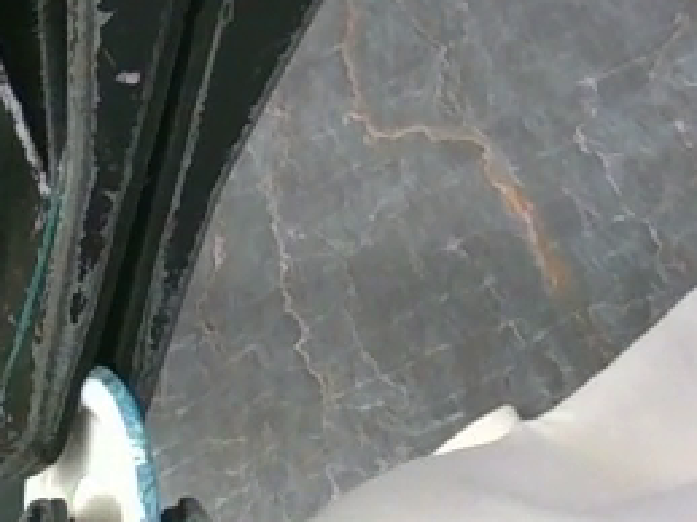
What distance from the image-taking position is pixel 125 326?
0.480ft

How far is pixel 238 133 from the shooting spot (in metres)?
0.149

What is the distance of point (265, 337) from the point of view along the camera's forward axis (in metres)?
0.416

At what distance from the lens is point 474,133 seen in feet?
1.454

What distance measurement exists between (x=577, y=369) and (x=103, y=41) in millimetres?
259

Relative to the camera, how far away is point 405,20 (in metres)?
0.491

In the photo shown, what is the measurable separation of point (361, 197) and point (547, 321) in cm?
9.2

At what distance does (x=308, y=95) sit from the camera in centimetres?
48.3

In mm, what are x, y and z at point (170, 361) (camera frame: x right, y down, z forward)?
(-66, 37, 424)

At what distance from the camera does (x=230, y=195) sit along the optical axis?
46.4 cm

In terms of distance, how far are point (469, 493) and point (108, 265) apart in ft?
0.696

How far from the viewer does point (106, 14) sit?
5.37 inches

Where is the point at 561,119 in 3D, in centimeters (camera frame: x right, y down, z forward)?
(7.1, -4.8, 43.4)

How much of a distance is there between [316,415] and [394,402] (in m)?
0.026

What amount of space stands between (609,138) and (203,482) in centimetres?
18.0

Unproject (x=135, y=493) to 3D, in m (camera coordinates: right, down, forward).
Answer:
(-0.025, 0.027, 0.133)

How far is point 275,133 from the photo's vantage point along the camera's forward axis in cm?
47.7

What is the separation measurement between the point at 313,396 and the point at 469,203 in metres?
0.089
